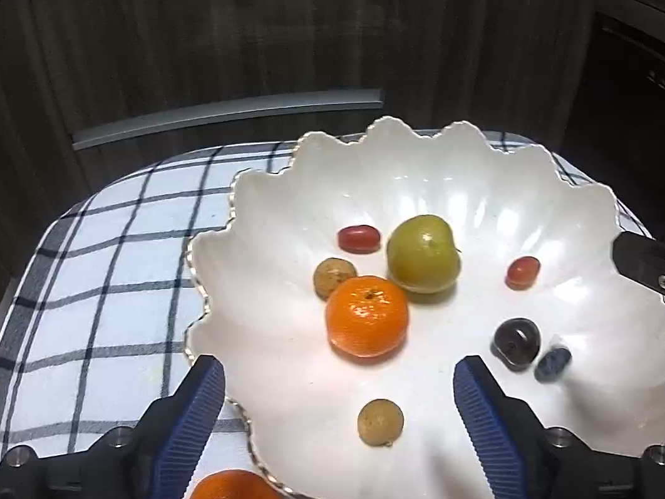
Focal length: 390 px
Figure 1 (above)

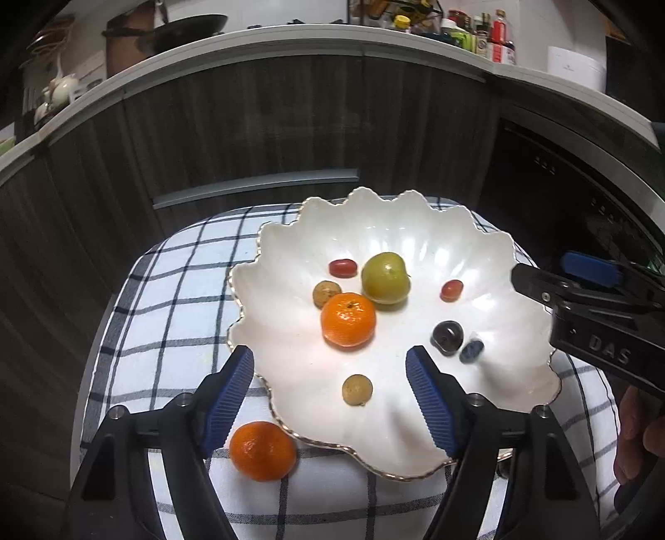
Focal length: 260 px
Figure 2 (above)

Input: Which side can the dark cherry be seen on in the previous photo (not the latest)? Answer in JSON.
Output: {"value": "right"}
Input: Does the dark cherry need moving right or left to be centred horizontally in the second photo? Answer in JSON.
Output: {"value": "left"}
